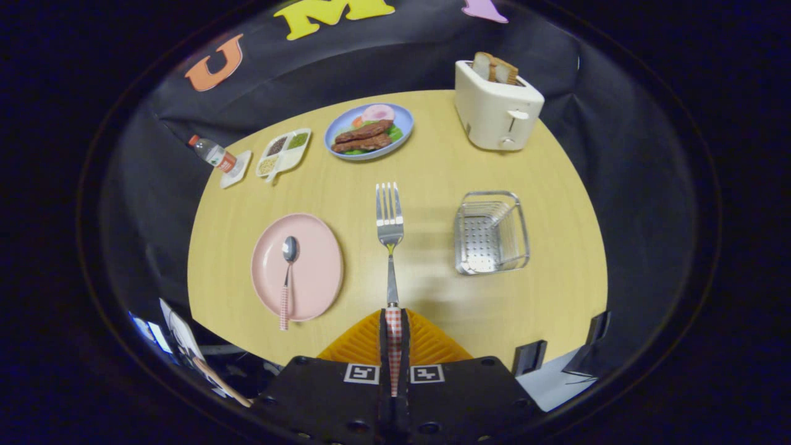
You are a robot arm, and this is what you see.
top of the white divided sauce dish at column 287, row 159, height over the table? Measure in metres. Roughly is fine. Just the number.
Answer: 0.03
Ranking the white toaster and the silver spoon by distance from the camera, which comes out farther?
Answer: silver spoon
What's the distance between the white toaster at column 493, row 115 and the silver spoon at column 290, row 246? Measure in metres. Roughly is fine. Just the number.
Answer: 0.44
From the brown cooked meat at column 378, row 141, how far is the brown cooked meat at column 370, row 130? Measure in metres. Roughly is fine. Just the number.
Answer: 0.04
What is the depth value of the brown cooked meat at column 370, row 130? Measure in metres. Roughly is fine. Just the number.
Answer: 0.36
